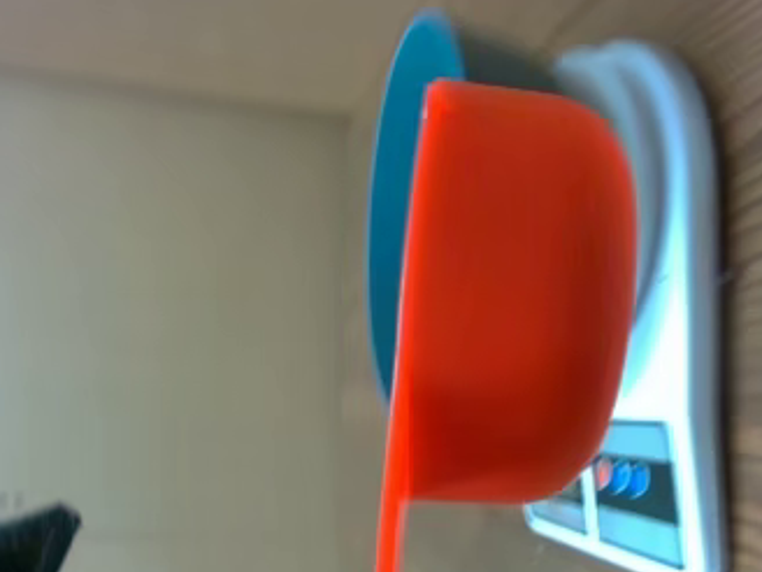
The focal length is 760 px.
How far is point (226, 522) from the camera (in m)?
1.106
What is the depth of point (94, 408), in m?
1.054
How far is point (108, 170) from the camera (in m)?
1.009
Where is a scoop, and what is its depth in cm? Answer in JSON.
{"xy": [519, 247], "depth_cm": 9.1}
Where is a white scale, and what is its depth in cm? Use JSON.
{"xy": [637, 512], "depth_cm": 29.8}
